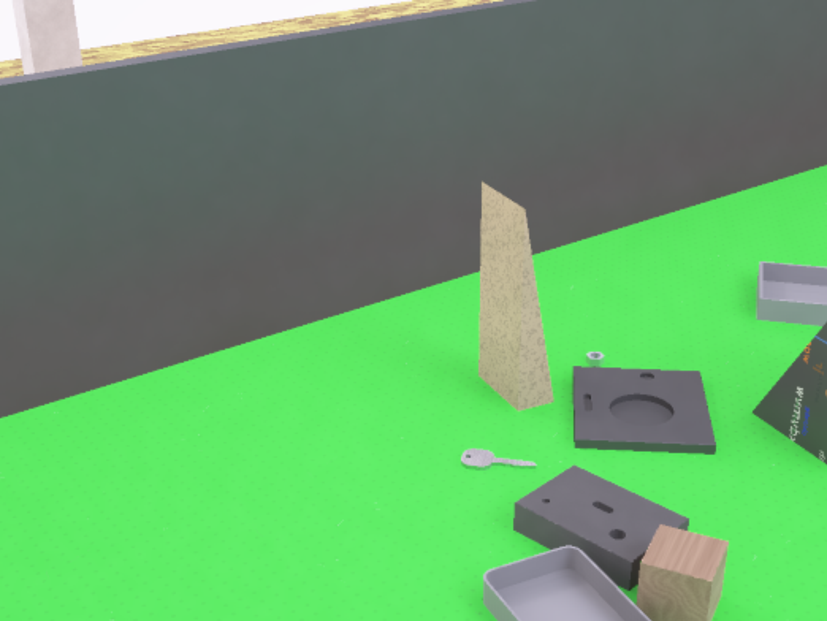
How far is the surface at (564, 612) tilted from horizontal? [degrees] about 0 deg
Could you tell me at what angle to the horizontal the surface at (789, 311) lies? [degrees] about 90 deg
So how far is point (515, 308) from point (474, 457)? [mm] about 113 mm
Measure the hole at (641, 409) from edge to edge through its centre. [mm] about 47 mm
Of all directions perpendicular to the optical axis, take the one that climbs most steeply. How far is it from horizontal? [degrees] about 65 deg
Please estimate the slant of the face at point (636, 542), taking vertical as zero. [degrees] about 90 deg
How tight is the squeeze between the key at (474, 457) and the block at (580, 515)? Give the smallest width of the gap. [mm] about 35 mm
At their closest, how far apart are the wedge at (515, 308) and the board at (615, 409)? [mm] about 14 mm
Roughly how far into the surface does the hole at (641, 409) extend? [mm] about 5 mm
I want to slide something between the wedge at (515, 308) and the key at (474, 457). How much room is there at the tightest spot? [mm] about 65 mm
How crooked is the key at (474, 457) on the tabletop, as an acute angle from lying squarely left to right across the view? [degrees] about 14 deg
